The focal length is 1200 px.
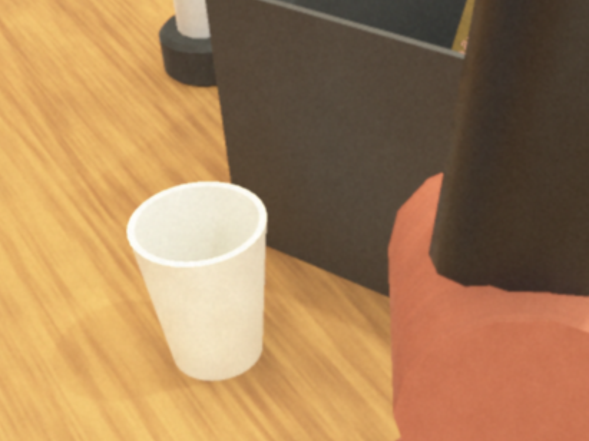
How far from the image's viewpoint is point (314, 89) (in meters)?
0.635

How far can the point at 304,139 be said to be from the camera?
0.661 m

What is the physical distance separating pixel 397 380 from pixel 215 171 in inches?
15.65

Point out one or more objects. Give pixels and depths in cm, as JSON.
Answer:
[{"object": "cup", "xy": [205, 292], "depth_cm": 59.8}]

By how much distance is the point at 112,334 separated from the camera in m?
0.683

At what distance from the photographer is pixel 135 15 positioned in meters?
0.998

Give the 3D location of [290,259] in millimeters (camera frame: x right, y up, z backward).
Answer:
(-3, -24, -723)

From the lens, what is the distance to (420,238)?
460 mm

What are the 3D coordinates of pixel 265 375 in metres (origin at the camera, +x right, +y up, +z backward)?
(-0.015, -0.084, -0.645)

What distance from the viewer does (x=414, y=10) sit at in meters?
0.825

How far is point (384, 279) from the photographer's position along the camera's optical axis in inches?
26.85

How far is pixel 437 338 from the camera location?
40.8 centimetres
